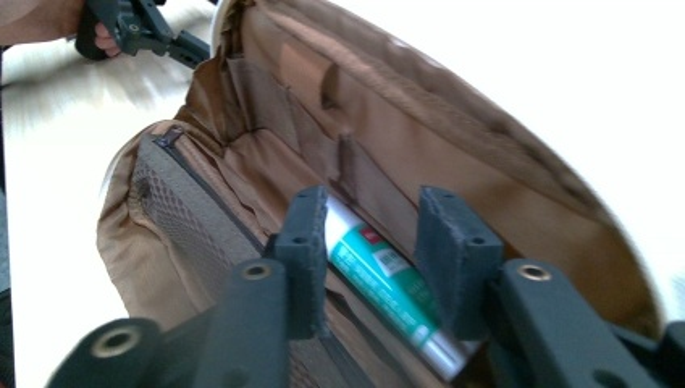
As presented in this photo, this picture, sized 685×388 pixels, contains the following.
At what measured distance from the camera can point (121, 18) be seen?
0.766 feet

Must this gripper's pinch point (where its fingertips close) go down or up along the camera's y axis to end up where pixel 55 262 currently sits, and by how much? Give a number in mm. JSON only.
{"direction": "down", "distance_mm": 31}

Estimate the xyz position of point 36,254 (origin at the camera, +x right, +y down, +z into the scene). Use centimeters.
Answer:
(-18.1, 3.6, 20.7)

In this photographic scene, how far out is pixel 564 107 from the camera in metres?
0.236

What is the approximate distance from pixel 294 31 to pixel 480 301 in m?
0.115

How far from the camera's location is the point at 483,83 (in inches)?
10.12

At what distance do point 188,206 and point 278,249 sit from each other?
0.309 ft

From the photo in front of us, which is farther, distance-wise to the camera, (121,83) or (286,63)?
(121,83)

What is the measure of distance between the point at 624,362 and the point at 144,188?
0.622ft

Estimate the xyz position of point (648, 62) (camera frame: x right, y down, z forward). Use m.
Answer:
(0.225, -0.097, 0.255)

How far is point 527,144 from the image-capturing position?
0.274 ft

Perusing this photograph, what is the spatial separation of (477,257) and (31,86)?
40.0 cm

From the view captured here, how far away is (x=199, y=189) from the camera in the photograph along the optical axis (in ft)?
0.507

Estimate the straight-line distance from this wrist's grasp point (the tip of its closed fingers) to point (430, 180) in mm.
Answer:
26

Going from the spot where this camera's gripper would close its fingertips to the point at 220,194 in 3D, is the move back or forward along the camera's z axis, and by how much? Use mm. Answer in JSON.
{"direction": "forward", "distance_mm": 46}

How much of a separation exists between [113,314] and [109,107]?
0.181 meters

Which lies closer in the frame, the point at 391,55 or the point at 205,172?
the point at 391,55

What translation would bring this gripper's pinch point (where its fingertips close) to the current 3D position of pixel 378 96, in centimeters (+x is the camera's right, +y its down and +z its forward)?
(0.4, -4.2, 0.7)

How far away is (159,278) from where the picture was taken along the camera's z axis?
0.169 m

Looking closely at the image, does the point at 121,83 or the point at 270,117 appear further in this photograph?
the point at 121,83

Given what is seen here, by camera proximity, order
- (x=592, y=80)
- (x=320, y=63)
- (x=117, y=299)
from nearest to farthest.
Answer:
(x=320, y=63)
(x=117, y=299)
(x=592, y=80)

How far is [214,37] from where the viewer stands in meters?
0.182

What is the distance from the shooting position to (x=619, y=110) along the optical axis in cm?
23.0

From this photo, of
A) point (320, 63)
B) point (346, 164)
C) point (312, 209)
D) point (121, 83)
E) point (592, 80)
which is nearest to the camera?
point (312, 209)

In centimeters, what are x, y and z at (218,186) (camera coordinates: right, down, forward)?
(-5.7, -0.4, 16.4)

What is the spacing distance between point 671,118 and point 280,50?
0.248 m

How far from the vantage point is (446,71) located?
0.310 ft
